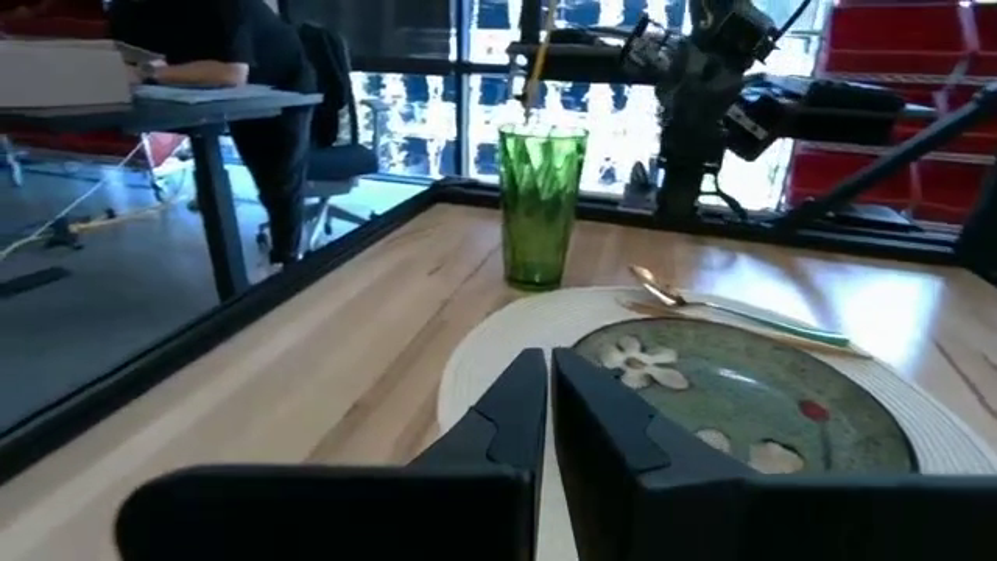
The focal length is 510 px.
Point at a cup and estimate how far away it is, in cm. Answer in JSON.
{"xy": [541, 153], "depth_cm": 46.2}
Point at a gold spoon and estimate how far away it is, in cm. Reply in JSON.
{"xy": [662, 293], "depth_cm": 49.4}
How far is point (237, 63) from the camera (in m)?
1.540
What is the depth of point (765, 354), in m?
0.391
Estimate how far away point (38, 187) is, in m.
3.593
